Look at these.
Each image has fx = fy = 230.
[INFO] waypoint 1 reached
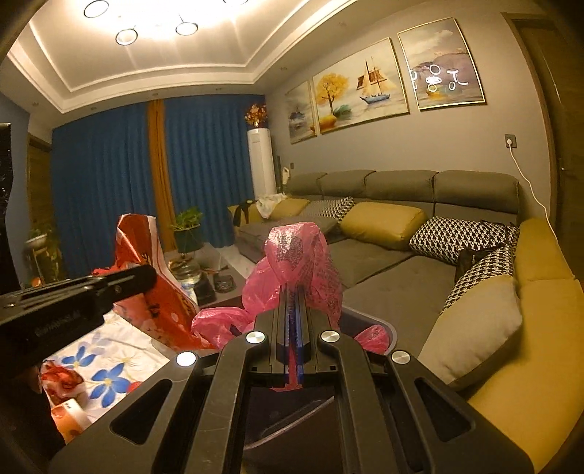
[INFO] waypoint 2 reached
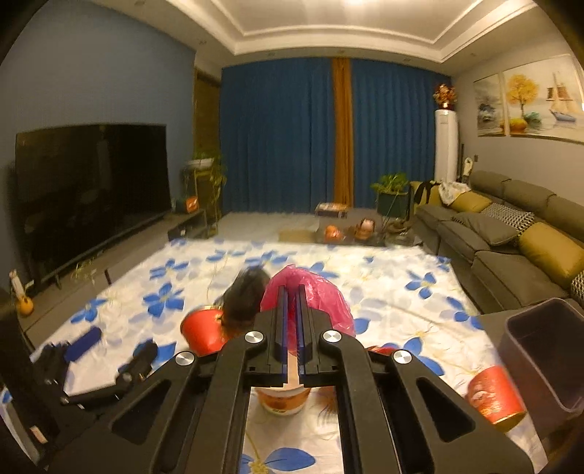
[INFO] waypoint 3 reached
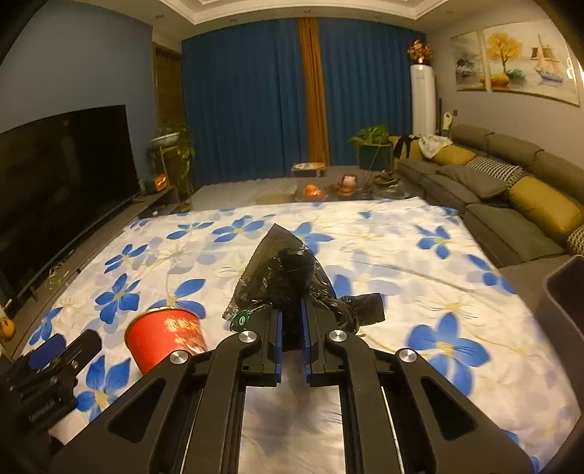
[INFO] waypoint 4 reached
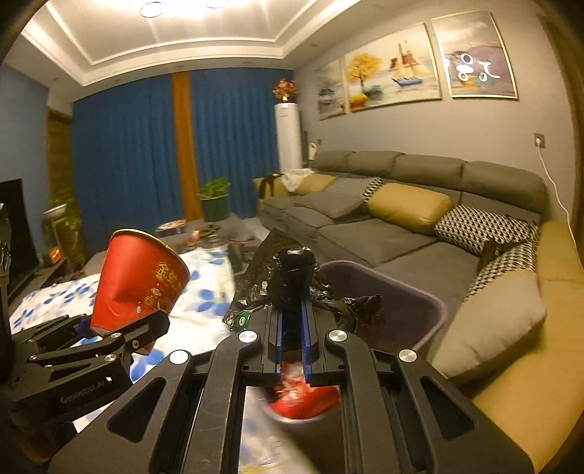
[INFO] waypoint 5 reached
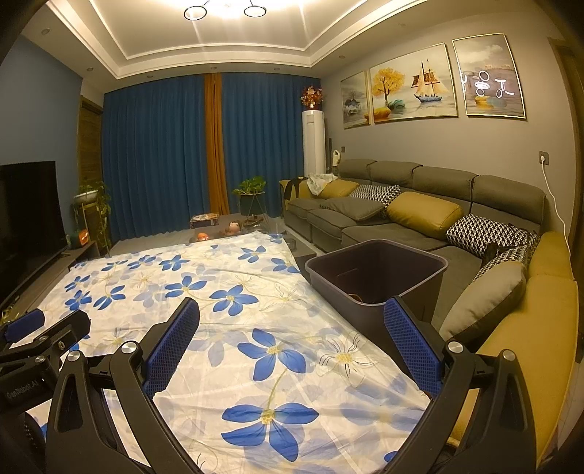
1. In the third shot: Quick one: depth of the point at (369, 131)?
1.19 metres.
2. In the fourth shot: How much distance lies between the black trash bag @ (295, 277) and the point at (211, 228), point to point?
0.97 metres.
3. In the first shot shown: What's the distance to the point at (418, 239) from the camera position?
1.21 metres.
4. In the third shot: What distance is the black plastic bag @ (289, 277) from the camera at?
0.11 metres.
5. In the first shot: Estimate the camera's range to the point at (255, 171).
3.32 metres.
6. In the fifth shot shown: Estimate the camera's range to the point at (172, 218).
3.12 metres.
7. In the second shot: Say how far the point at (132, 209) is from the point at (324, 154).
2.55 metres.
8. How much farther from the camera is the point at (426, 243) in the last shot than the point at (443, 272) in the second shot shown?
0.91 metres.
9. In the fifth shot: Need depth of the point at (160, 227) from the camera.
3.08 metres.
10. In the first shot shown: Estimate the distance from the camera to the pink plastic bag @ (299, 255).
0.12 metres.
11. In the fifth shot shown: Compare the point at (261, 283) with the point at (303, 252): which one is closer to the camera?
The point at (261, 283).
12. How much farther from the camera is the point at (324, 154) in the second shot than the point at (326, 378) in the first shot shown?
2.99 metres.
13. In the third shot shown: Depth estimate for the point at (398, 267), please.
0.29 metres.
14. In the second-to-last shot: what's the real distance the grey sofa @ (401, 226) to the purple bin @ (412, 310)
1.36 metres.
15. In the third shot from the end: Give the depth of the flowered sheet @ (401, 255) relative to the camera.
0.31 metres.
